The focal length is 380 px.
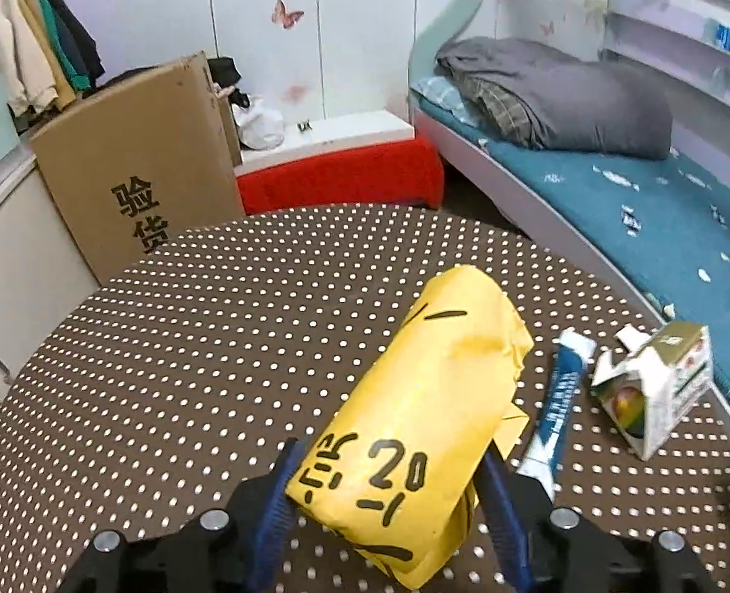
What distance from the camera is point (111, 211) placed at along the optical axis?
2.575 feet

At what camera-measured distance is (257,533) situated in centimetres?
7.1

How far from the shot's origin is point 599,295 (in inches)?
9.59

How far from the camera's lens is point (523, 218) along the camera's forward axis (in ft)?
3.36

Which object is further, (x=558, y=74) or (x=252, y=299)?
(x=558, y=74)

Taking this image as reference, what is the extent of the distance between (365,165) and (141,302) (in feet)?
3.87

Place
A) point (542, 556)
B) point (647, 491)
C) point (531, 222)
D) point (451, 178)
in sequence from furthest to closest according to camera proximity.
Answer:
1. point (451, 178)
2. point (531, 222)
3. point (647, 491)
4. point (542, 556)

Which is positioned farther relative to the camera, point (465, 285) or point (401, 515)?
point (465, 285)

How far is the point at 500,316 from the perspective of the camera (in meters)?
0.11

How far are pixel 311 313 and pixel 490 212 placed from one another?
1.50 meters

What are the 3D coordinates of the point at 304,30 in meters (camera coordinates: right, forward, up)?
(-0.248, 1.212, 1.048)

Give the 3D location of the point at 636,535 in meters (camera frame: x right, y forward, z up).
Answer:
(0.136, 0.126, -0.114)

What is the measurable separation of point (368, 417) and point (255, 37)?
5.099ft

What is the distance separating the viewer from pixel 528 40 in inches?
53.85

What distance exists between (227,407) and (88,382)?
0.413ft

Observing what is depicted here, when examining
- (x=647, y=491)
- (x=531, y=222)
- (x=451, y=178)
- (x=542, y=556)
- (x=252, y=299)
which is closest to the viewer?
(x=542, y=556)

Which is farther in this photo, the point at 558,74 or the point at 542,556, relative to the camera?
the point at 558,74

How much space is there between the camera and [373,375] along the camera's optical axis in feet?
0.34

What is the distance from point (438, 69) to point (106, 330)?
5.282ft

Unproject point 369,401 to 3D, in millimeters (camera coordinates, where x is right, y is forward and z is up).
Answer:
(1, 95, -27)

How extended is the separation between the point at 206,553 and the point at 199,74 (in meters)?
0.95

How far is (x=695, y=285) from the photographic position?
63.2 centimetres

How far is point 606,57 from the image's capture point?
1.47 metres
